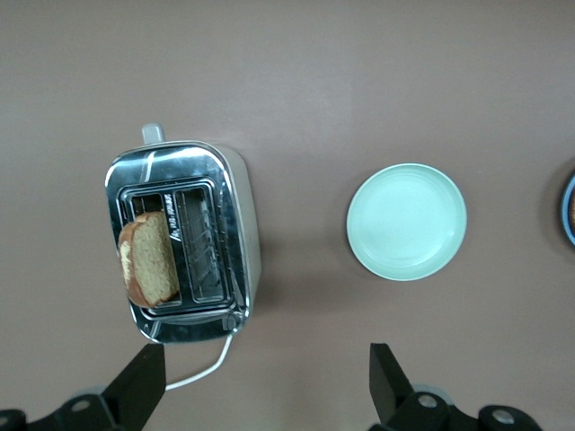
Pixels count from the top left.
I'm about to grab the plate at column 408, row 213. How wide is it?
20.0 centimeters

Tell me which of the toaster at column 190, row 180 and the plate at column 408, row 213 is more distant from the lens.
the plate

